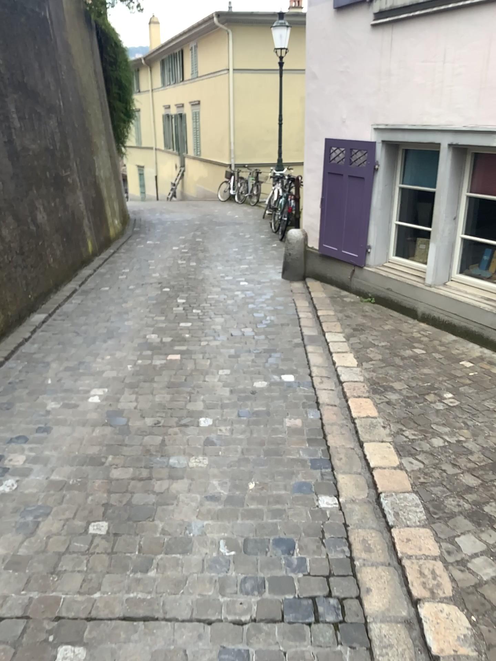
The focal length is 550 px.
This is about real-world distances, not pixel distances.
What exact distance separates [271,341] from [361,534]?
227 centimetres

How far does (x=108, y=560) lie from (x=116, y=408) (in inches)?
50.1

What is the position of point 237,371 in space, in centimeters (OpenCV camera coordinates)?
(-6, 33, 375)

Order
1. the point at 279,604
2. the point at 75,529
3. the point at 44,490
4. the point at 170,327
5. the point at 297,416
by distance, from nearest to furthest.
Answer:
the point at 279,604 → the point at 75,529 → the point at 44,490 → the point at 297,416 → the point at 170,327

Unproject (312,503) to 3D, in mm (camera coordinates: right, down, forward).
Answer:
(283, 777, 2385)

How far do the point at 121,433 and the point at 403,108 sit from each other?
11.5 ft

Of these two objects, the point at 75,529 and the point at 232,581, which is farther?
the point at 75,529

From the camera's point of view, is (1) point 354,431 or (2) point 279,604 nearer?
(2) point 279,604

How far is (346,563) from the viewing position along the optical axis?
205cm

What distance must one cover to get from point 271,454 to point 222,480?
13.0 inches

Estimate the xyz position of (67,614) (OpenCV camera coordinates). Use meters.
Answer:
(-0.59, 0.95, 1.81)

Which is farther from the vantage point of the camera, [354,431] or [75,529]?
[354,431]

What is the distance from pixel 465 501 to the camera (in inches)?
93.0

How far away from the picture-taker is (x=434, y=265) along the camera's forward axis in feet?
15.3

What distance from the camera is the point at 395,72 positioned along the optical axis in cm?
463

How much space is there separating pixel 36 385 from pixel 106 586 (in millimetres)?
1954

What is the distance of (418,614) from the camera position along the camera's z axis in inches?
70.6

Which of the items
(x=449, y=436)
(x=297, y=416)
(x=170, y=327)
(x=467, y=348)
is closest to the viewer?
(x=449, y=436)

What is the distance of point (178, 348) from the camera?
13.7ft

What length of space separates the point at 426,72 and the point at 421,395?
2597mm

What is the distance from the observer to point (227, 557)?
2.07m

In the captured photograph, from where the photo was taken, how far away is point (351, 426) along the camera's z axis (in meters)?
2.98

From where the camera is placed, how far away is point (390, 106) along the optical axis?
4.75 m
